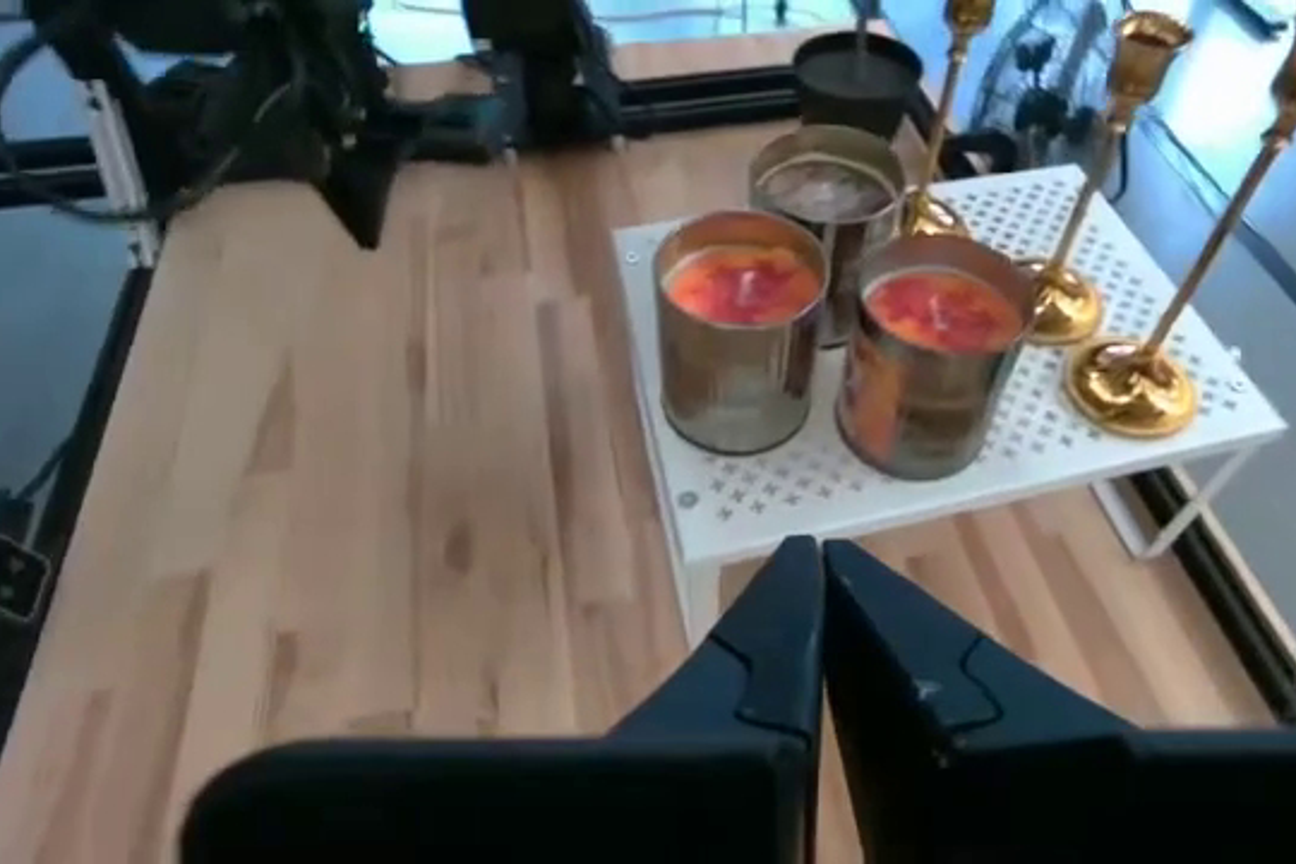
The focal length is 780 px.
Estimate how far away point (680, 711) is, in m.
0.060
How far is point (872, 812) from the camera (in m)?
0.078
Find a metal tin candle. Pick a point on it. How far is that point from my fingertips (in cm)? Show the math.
Where the fingertips would meet: at (833, 564), depth ≈ 10.9 cm
Metal tin candle: at (738, 265), depth ≈ 34.8 cm
Ahead = object depth - fingertip depth = 34.8 - 10.9 = 23.9 cm
Right of the fingertips ≈ -1.9 cm
Down from the fingertips ≈ -9.3 cm
Total distance = √(ahead² + right² + down²) = √(23.9² + (-1.9)² + (-9.3)²) = 25.7 cm
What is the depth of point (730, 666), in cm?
6.8
